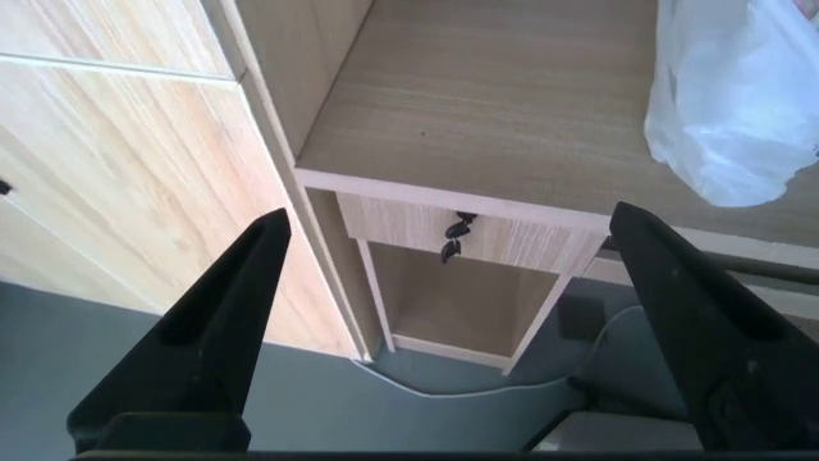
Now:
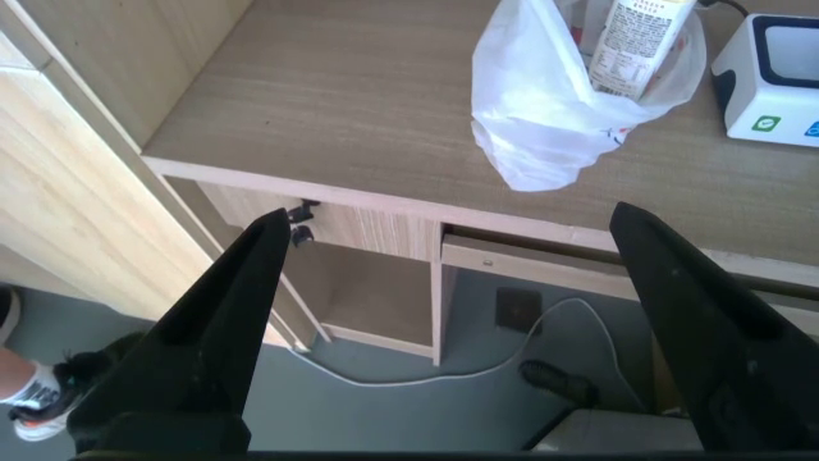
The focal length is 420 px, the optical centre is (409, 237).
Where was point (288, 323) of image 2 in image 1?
[363, 334]
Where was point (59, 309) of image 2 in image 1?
[107, 321]
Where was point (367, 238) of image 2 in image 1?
[510, 253]
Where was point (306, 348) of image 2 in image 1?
[371, 359]
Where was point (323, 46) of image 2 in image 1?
[460, 54]
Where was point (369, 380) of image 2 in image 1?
[436, 392]
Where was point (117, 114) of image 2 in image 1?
[283, 125]
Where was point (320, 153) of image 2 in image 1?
[489, 165]
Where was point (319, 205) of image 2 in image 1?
[475, 218]
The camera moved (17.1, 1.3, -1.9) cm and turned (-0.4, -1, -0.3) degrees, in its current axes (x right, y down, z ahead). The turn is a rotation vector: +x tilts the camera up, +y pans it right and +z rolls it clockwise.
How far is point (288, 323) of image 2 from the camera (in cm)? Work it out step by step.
Same point in image 1: (363, 334)
Lens distortion: small
Without the rotation = (363, 334) rotated by (0.4, 1, 0.3) degrees = (370, 331)
Parallax in x = 370 − 288 = 82 px
Pixels from centre = 370 − 409 = -39 px
Depth = (focal length × move right − pixels from centre × move ahead) / parallax = (420 × 17.1 − (-39) × (-1.9)) / 82 = (7182 − 74.1) / 82 = 7107.9 / 82 = 86.7 cm
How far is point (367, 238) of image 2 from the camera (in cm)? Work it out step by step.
Same point in image 1: (510, 253)
Lens distortion: small
Without the rotation = (510, 253) rotated by (0.4, 1, 0.3) degrees = (518, 251)
Parallax in x = 518 − 367 = 151 px
Pixels from centre = 518 − 409 = 109 px
Depth = (focal length × move right − pixels from centre × move ahead) / parallax = (420 × 17.1 − 109 × (-1.9)) / 151 = (7182 − (-207.1)) / 151 = 7389.1 / 151 = 48.9 cm
